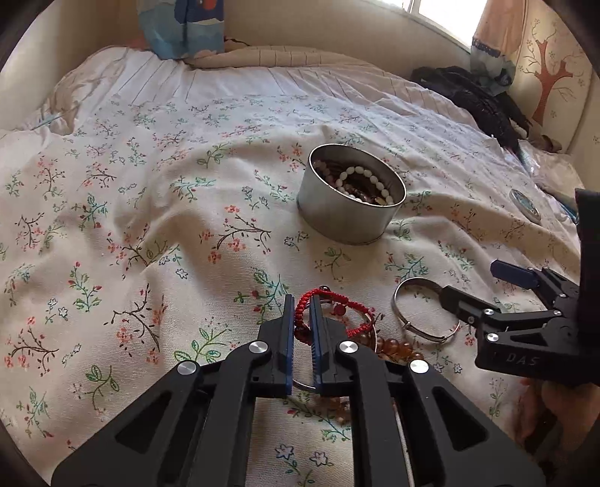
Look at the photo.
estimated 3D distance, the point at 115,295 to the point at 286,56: 86.2 cm
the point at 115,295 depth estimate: 13.3 cm
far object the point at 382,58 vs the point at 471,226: the point at 382,58
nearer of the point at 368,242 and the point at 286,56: the point at 368,242
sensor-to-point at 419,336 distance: 14.6 cm
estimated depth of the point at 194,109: 34.8 cm
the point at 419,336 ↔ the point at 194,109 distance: 47.4 cm
